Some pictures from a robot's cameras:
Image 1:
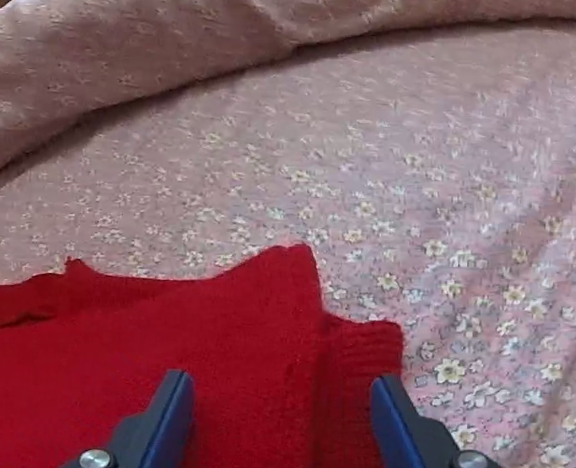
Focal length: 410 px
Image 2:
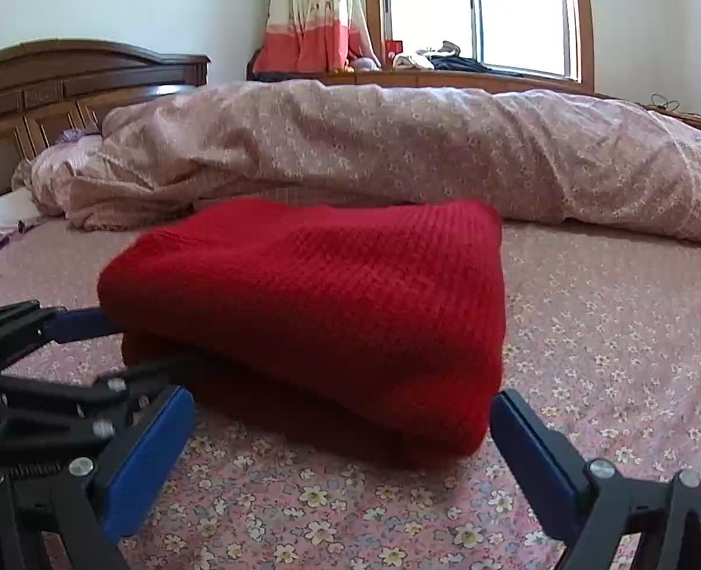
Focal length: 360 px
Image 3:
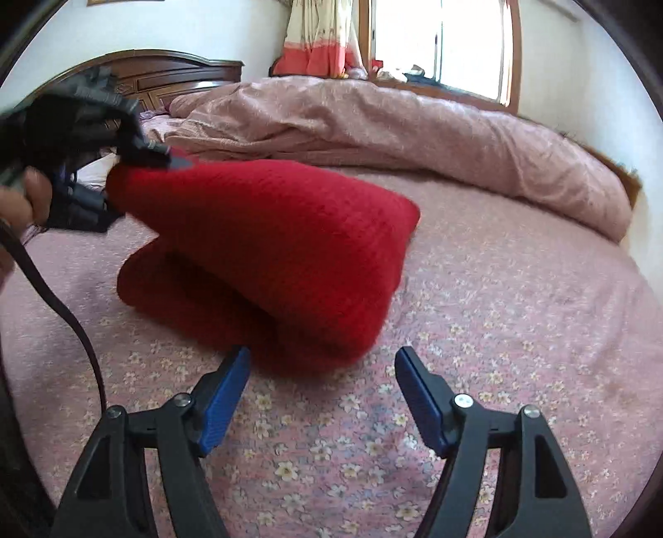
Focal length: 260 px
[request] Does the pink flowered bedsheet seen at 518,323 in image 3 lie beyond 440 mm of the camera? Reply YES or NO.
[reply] NO
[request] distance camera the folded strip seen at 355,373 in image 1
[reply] 128 mm
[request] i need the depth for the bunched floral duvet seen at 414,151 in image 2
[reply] 394 mm
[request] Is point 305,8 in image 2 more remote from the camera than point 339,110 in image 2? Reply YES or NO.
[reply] YES
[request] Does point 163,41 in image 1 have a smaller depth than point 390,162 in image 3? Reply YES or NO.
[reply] YES
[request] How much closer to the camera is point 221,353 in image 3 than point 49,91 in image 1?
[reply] 164 mm
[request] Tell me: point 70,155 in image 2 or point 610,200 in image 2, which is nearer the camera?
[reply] Point 610,200 in image 2
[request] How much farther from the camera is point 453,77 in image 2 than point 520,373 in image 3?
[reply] 1659 mm
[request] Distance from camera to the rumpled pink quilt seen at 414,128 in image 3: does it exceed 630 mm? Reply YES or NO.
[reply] NO
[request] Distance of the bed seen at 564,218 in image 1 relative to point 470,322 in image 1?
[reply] 89 mm
